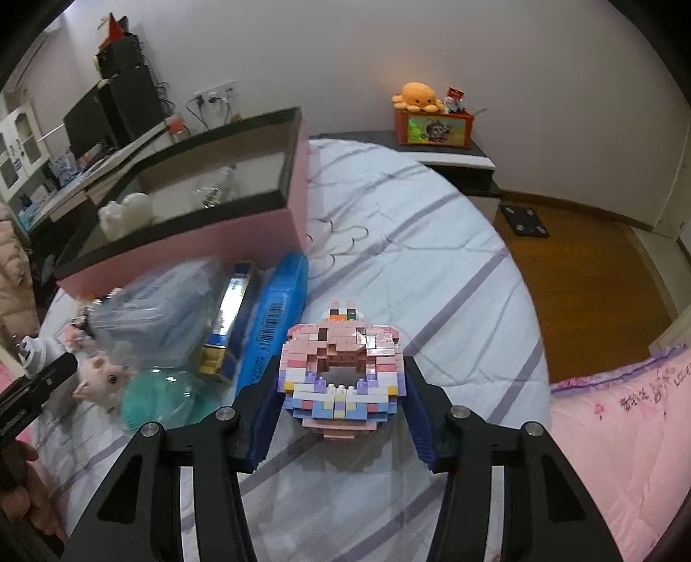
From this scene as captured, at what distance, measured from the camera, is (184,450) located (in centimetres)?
6.0

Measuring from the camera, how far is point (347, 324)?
0.363ft

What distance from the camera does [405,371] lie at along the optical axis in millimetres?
103

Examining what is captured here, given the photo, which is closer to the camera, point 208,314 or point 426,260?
point 208,314

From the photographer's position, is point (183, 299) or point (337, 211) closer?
point (183, 299)

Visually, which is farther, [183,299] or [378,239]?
[378,239]

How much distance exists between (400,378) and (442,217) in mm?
148

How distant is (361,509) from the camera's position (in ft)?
0.296

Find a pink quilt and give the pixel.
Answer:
(626,441)

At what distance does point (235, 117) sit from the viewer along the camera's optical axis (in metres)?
0.930

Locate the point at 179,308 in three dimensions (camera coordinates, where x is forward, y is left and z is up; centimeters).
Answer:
(11.2, 7.8, -0.6)

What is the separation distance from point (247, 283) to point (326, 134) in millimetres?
1220

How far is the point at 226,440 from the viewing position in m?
0.066

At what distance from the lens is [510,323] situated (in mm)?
137

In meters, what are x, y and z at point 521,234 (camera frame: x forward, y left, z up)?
(1.135, -0.945, 0.328)

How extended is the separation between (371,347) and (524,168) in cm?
166.0

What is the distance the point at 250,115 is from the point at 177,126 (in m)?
0.383

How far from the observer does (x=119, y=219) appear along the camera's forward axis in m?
0.219
